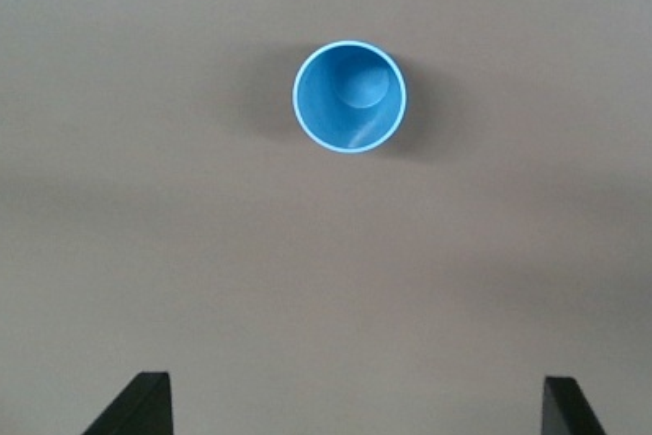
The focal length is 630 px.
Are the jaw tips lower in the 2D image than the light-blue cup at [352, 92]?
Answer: yes
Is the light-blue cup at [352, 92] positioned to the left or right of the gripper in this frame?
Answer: left
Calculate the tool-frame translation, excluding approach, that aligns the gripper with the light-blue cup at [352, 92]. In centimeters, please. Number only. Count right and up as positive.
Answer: [-3.0, 7.3]
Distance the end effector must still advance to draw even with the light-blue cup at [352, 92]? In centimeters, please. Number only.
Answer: 38.7
